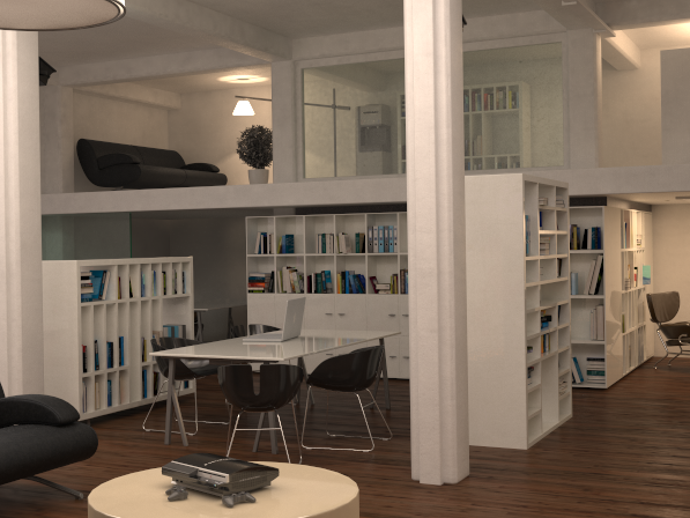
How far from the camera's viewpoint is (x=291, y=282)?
52.3 ft

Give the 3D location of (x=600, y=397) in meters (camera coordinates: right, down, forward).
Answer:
(3.30, 1.79, 13.44)

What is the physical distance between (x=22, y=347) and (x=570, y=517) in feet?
19.6

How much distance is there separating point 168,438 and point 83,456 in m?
2.23

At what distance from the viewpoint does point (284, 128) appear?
1646cm

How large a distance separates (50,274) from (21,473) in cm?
422

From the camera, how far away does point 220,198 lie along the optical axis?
15947 millimetres

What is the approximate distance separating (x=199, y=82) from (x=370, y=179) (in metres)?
6.92

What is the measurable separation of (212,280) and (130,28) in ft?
24.9

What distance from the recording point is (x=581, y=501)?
8.11 m

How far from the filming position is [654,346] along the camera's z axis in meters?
18.0

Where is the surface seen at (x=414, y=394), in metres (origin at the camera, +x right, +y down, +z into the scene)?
(0.59, 1.16, 8.83)

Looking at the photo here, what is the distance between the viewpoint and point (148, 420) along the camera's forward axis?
1203 cm

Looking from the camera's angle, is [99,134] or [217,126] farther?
[217,126]

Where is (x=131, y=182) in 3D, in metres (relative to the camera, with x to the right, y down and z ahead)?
(-3.89, -1.40, 18.50)

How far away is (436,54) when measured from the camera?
868 centimetres

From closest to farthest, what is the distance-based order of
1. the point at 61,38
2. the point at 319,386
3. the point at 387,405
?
the point at 319,386 < the point at 387,405 < the point at 61,38

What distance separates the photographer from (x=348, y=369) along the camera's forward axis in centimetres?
1014

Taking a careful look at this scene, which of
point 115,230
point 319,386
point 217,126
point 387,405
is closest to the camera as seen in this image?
point 319,386

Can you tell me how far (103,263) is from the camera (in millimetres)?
11796

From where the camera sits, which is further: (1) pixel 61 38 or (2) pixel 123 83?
(2) pixel 123 83

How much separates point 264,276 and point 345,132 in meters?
2.62
